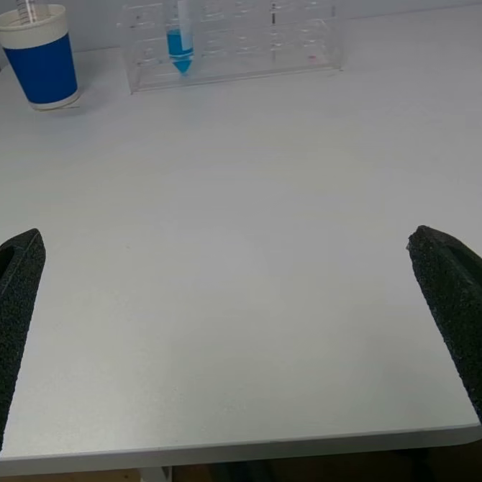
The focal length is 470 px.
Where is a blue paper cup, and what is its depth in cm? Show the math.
Pixel: (36, 42)
Endpoints: (10, 65), (70, 50)
Size in pixels = sqrt((70 - 10)^2 + (65 - 50)^2) = 62 px
Real size ≈ 6.4 cm
Distance = focal length * real size / size in pixels = 470 * 6.4 / 62 = 48.5 cm
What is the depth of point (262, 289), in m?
0.281
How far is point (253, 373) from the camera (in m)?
0.240
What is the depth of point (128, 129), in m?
0.460
